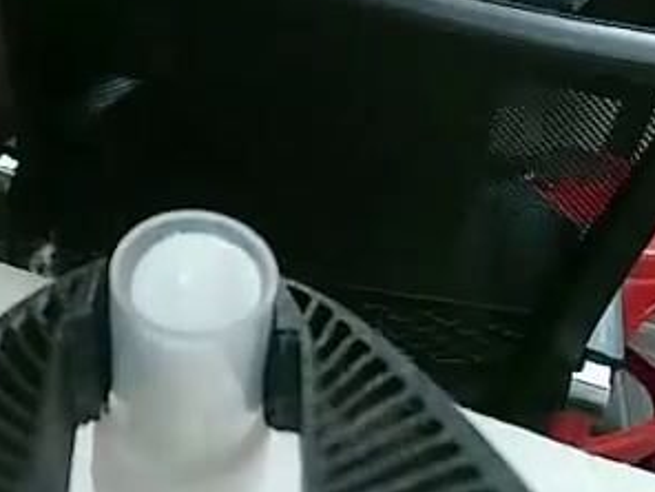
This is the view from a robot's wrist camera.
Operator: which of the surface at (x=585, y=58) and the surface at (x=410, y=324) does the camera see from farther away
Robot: surface at (x=410, y=324)
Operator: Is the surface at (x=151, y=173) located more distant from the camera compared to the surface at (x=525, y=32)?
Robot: yes
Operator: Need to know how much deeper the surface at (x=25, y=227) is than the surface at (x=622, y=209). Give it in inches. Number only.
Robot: 6.4
